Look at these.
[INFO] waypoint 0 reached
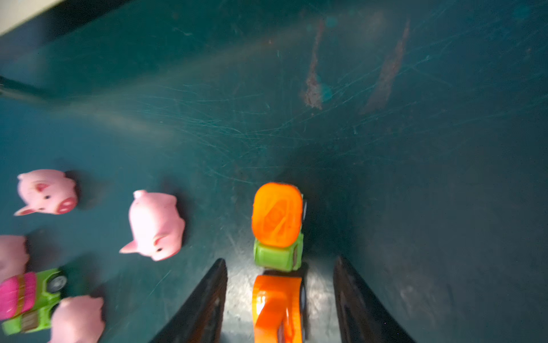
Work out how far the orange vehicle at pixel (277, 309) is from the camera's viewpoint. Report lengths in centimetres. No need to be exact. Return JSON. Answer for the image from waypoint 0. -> {"answer_cm": 10}
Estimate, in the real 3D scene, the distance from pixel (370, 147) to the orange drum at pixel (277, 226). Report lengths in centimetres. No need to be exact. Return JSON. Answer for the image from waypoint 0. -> {"answer_cm": 7}
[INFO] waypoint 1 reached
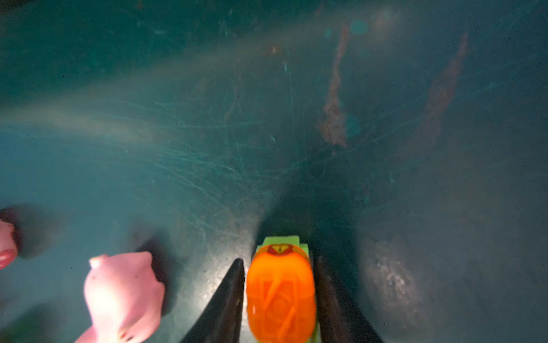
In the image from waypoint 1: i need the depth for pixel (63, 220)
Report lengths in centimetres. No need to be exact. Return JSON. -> {"answer_cm": 14}
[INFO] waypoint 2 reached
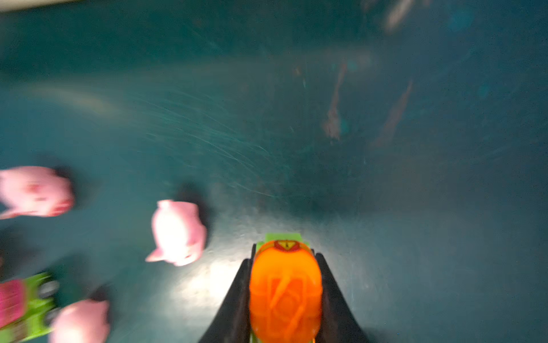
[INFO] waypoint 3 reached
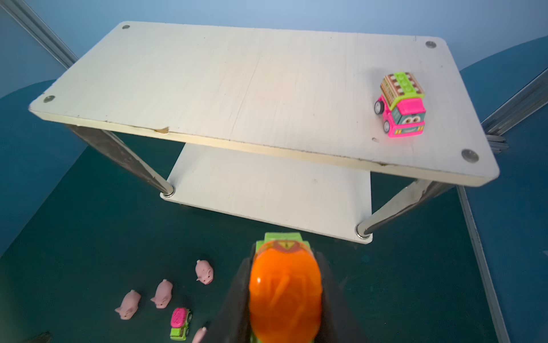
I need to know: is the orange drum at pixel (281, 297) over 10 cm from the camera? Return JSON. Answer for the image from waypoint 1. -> {"answer": false}
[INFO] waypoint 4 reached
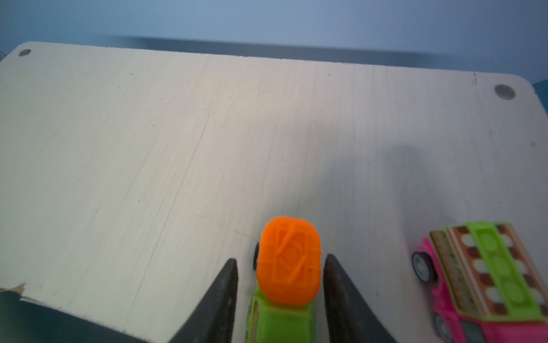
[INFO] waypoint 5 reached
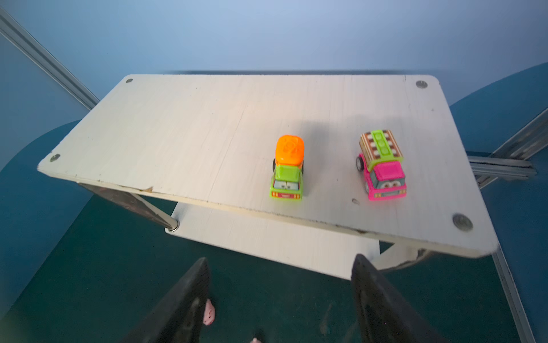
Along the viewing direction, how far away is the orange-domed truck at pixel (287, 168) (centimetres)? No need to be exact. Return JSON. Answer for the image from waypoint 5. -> {"answer_cm": 16}
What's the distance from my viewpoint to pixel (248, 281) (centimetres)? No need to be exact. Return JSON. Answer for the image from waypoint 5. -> {"answer_cm": 46}
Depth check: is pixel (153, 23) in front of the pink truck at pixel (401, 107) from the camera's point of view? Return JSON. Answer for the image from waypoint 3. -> {"answer": false}
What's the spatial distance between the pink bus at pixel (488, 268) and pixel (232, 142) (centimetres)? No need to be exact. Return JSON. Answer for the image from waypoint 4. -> {"answer_cm": 14}
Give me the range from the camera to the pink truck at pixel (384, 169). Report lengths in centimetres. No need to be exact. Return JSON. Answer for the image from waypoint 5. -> {"answer_cm": 15}
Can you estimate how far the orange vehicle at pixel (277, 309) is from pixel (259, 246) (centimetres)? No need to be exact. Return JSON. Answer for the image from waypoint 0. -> {"answer_cm": 3}
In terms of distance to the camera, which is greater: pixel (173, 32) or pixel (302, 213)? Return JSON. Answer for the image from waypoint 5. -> {"answer": "pixel (173, 32)"}
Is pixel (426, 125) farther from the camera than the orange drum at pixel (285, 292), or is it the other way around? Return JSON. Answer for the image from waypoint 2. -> {"answer": "pixel (426, 125)"}
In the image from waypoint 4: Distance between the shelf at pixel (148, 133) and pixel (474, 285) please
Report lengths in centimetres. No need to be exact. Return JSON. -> {"answer_cm": 20}
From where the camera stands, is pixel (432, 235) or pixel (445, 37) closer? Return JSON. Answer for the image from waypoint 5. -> {"answer": "pixel (432, 235)"}
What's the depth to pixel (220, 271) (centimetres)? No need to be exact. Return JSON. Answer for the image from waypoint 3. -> {"answer_cm": 45}
